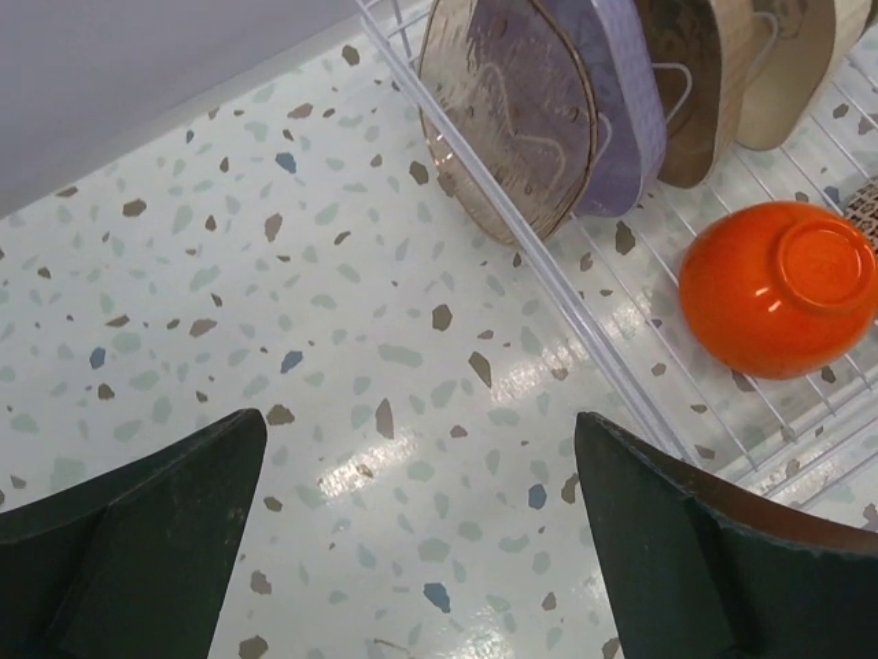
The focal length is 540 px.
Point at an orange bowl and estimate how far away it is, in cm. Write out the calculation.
Location: (778, 282)
Edges: (779, 202), (779, 378)
Apparent span = 378 - 202 = 176 px
True span: about 10.2 cm
Depth = focal length * true span / apparent span = 540 * 10.2 / 176 = 31.3 cm
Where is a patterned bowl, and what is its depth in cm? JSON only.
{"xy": [605, 30], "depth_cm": 23.8}
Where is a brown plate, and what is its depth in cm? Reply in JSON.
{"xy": [501, 69], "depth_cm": 30.7}
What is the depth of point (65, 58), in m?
0.366
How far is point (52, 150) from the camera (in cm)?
42.0
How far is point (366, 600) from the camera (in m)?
0.340
